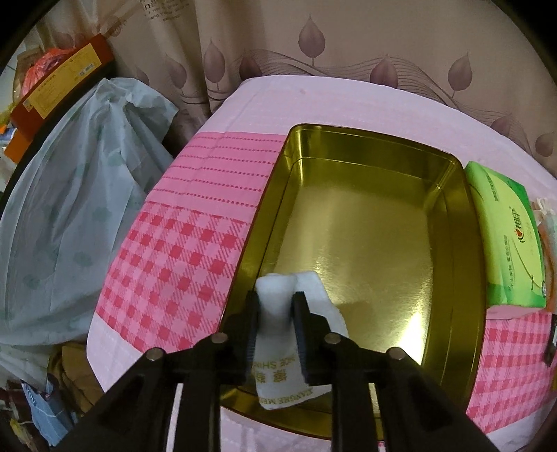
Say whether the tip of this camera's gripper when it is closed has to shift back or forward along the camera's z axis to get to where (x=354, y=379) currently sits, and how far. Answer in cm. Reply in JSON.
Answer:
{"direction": "back", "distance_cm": 7.5}

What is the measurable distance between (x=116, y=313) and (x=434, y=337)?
314 millimetres

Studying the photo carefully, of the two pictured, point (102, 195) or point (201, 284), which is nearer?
point (201, 284)

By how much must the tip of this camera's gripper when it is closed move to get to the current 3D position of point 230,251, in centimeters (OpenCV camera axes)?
(-4.0, -2.3, 6.1)

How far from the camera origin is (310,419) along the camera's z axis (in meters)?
0.118

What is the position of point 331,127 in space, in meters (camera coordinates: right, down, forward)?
(0.053, -0.106, 0.178)

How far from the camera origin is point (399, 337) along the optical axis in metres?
0.137

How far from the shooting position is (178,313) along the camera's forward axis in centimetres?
17.1

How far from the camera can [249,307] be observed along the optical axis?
0.109m

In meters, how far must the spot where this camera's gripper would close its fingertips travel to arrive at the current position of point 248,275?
0.025

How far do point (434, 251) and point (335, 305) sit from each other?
10.9 centimetres

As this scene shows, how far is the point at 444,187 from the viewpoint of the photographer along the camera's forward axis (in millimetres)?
173

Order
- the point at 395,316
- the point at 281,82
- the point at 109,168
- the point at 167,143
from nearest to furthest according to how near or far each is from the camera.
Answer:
1. the point at 395,316
2. the point at 281,82
3. the point at 109,168
4. the point at 167,143

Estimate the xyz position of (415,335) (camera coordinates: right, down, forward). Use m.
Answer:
(0.114, 0.079, 0.134)

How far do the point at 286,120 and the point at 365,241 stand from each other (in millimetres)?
202

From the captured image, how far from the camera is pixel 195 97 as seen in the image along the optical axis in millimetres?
380

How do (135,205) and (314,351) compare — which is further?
(135,205)

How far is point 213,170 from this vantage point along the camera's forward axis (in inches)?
9.53

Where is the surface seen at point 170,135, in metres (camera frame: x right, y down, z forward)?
(-0.383, -0.377, 0.646)

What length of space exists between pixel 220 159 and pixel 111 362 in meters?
0.281

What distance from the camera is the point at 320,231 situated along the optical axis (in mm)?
187

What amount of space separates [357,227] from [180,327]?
0.600 feet

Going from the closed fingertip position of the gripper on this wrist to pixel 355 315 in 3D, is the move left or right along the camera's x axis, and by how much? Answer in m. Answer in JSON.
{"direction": "right", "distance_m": 0.063}

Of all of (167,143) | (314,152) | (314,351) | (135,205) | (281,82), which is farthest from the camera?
(167,143)

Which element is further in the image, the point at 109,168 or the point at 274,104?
the point at 109,168

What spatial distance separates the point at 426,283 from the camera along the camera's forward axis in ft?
0.490

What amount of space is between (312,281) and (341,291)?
0.116 ft
